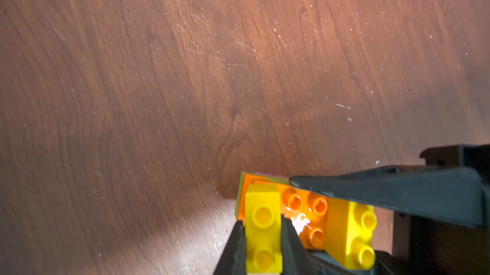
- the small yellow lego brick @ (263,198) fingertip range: 3 centimeters
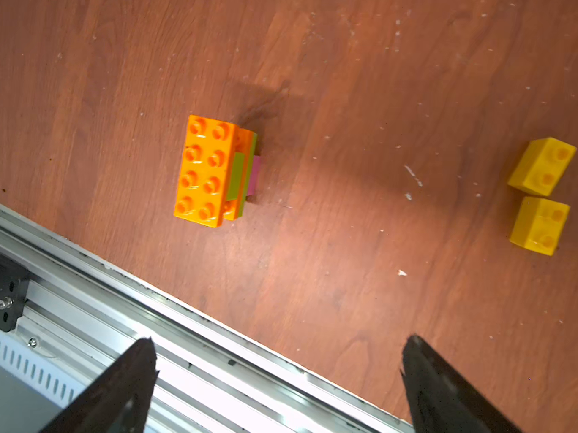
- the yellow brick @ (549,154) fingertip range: 20 centimeters
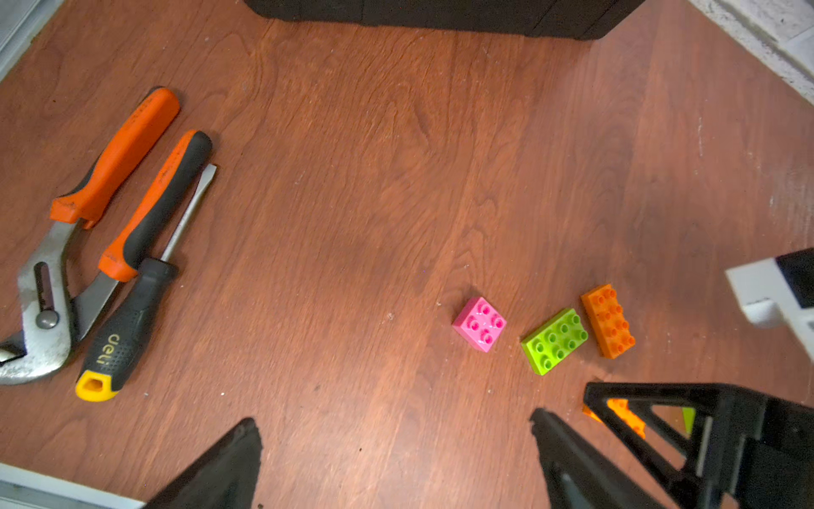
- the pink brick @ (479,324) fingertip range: 16 centimeters
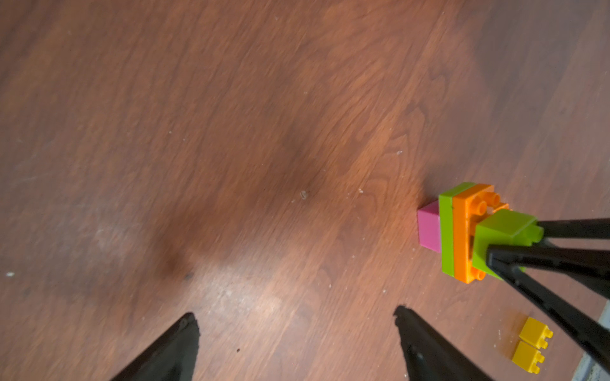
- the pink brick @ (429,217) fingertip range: 14 centimeters
